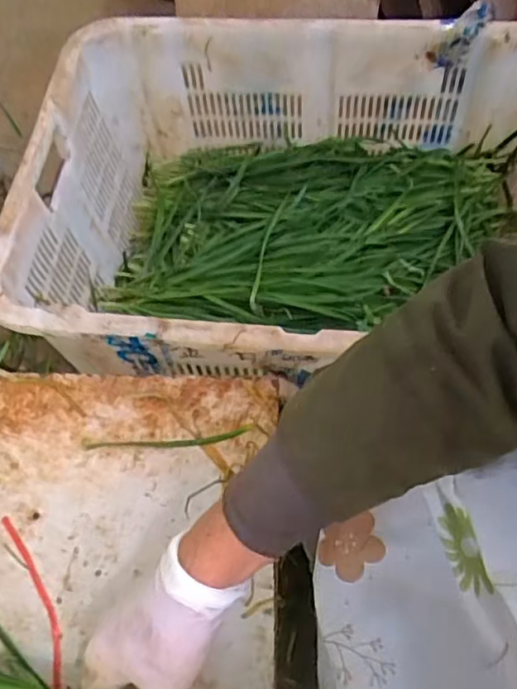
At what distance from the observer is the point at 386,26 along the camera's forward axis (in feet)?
2.353

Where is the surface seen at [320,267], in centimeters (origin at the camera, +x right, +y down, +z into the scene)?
(8.3, -10.3, 77.6)

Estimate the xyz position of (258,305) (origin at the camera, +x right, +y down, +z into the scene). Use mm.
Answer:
(1, -52, 774)

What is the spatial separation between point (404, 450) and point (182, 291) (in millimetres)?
506

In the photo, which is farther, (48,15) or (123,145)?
(48,15)

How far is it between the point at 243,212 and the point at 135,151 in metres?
0.194

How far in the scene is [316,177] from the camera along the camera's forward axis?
0.876m

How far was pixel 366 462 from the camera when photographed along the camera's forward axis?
35.6 cm

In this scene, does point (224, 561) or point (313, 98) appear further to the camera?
point (313, 98)

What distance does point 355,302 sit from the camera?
75.8cm

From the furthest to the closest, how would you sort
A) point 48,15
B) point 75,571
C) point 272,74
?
point 48,15, point 272,74, point 75,571

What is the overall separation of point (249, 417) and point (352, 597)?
186mm

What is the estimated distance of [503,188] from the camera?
0.829 meters

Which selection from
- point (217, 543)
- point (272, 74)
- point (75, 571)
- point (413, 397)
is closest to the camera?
point (413, 397)

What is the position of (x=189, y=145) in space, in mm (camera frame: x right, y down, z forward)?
(-105, -308, 906)

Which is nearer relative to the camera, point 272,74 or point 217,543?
point 217,543

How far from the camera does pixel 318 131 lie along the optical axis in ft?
2.838

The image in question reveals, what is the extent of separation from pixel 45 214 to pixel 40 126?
0.103 metres

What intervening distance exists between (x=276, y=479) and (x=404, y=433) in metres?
0.089

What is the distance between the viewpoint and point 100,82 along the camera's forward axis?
30.87 inches

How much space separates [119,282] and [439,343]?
2.072 feet

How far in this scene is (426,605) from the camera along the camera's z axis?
1.362 ft

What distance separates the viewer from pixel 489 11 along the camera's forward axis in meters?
0.688
